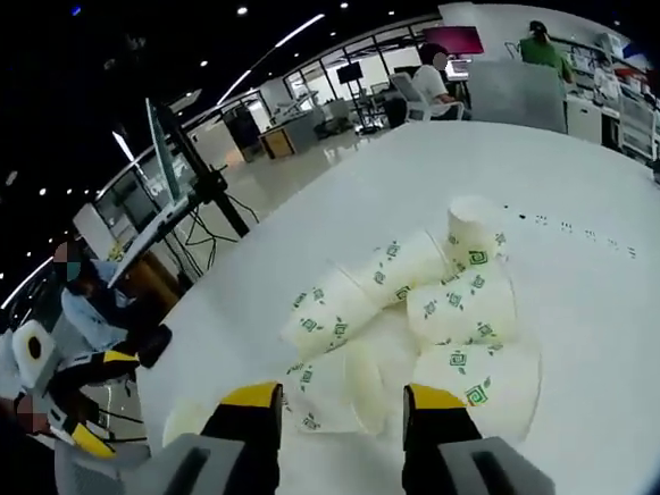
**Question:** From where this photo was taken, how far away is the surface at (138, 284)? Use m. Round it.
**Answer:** The depth is 1.16 meters.

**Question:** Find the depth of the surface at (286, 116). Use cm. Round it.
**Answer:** I'd estimate 419 centimeters.

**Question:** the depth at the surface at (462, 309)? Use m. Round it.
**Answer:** Depth: 0.14 meters.

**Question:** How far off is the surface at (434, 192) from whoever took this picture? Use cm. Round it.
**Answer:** The depth is 38 centimeters.

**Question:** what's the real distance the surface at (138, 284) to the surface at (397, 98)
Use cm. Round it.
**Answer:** Approximately 379 centimeters.

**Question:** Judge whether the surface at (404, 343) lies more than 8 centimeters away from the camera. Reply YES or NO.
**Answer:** YES

